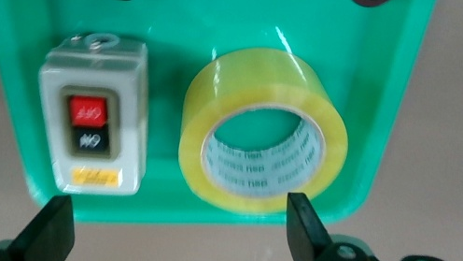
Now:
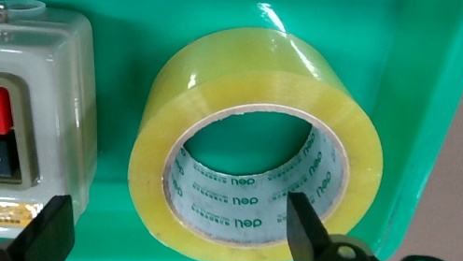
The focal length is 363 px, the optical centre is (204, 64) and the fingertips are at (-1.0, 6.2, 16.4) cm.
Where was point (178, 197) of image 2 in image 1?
[210, 166]
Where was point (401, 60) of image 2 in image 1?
[363, 70]
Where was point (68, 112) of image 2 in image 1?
[139, 111]
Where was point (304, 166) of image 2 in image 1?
[297, 144]
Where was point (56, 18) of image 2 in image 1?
[127, 47]
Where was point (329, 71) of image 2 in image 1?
[314, 79]
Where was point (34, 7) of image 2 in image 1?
[112, 41]
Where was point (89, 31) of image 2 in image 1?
[146, 53]
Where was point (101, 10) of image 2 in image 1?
[153, 38]
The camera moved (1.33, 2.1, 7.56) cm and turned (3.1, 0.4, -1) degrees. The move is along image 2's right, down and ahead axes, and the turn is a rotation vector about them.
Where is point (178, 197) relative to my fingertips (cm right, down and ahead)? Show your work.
Match in image 1: (210, 166)
Lens distortion: small
Corrected for the turn = (210, 166) rotated by (-3.1, -0.4, 1) degrees = (206, 188)
Shift in x = 206 - 178 = 28 px
Pixels from centre = 206 - 204 = 2 px
Depth = (focal length × move right - pixels from centre × move ahead) / shift = (363 × 1.33 - 2 × 7.56) / 28 = (482.79 - 15.12) / 28 = 467.67 / 28 = 16.7 cm
Right of the camera = (x - centre x) × depth / focal length = (178 - 204) × 16.7 / 363 = -1.2 cm
Down from the camera = (y - centre y) × depth / focal length = (197 - 64) × 16.7 / 363 = 6.1 cm
Offset = (right, down, depth) - fingertips = (-1.2, 6.1, 16.7) - (-1.0, 6.2, 16.4) = (-0.2, -0.1, 0.3) cm
Between the fingers? yes
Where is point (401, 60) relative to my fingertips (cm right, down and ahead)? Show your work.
Match in image 1: (363, 70)
Lens distortion: small
Corrected for the turn = (363, 70) rotated by (-3.1, -0.4, 1) degrees = (360, 92)
Shift in x = 360 - 401 = -41 px
Pixels from centre = 360 - 204 = 156 px
Depth = (focal length × move right - pixels from centre × move ahead) / shift = (363 × 1.33 - 156 × 7.56) / (-41) = (482.79 - 1179.36) / (-41) = -696.57 / (-41) = 17.0 cm
Right of the camera = (x - centre x) × depth / focal length = (401 - 204) × 17.0 / 363 = 9.2 cm
Down from the camera = (y - centre y) × depth / focal length = (60 - 64) × 17.0 / 363 = -0.2 cm
Offset = (right, down, depth) - fingertips = (9.2, -0.2, 17.0) - (-1.0, 6.2, 16.4) = (10.2, -6.4, 0.6) cm
Between the fingers? no
